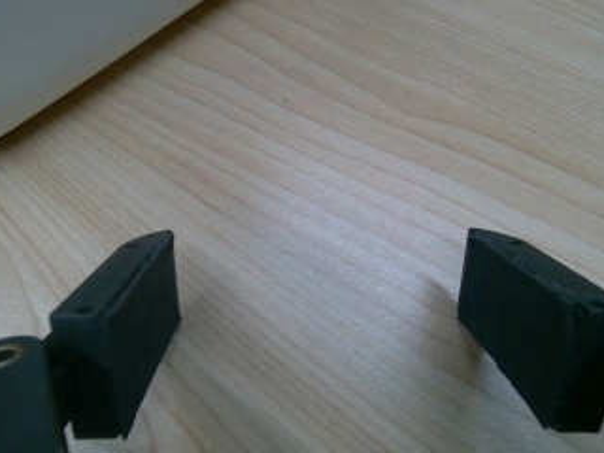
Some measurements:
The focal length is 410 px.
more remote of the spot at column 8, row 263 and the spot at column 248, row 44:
spot at column 248, row 44
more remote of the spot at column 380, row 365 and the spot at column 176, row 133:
spot at column 176, row 133
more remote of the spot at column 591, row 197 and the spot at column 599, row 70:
spot at column 599, row 70
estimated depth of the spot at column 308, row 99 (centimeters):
14.9
